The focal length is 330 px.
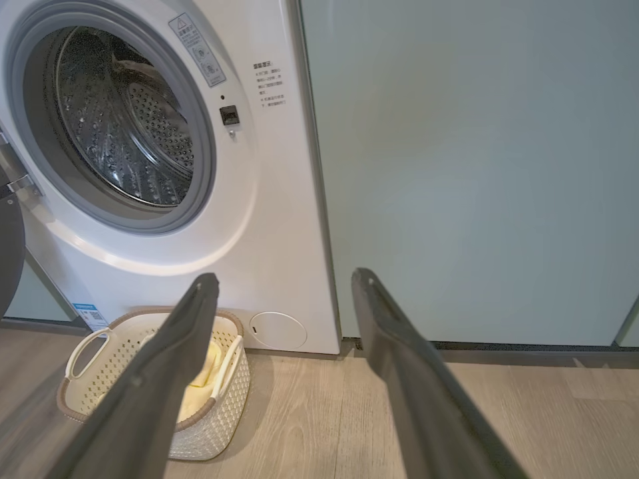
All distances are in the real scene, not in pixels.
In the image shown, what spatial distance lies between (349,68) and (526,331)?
46.9 cm

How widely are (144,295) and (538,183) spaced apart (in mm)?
652

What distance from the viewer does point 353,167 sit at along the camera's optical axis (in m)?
0.398

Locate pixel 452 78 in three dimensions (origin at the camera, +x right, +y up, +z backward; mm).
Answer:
(132, 161, -334)

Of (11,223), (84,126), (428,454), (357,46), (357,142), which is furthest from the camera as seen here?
(84,126)

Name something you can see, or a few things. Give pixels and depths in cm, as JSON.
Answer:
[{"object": "basket", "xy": [87, 346], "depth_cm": 54.1}]

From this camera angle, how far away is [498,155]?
14.74 inches

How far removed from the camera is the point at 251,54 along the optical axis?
335 mm

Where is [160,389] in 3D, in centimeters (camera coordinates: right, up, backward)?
(-3.3, -3.1, -6.3)

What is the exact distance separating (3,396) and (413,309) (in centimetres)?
92.7

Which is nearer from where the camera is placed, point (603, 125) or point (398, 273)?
point (603, 125)

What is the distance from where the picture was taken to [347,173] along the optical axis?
40.3 centimetres

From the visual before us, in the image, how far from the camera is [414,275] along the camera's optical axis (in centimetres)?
48.4

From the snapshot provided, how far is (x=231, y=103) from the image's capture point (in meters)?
0.384

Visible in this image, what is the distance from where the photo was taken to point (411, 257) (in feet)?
1.528

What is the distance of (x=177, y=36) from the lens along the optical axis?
0.347m

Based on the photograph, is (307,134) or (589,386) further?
(589,386)

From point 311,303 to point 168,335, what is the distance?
48.1 cm
